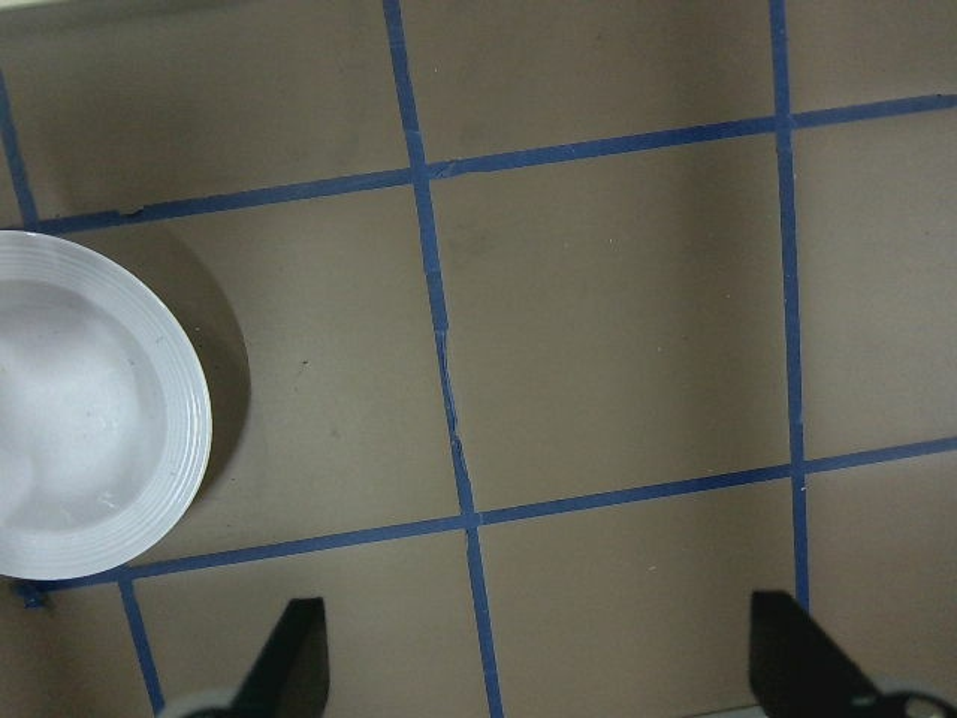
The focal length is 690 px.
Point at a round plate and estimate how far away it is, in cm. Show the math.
Pixel: (105, 395)
Endpoints: (106, 258), (106, 569)
Apparent size = 569 - 258 = 311 px
Real size ≈ 20.2 cm
Distance = focal length * real size / apparent size = 690 * 20.2 / 311 = 44.8 cm
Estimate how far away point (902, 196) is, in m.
0.467
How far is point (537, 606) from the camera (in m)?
0.510
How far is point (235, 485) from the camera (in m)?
0.476
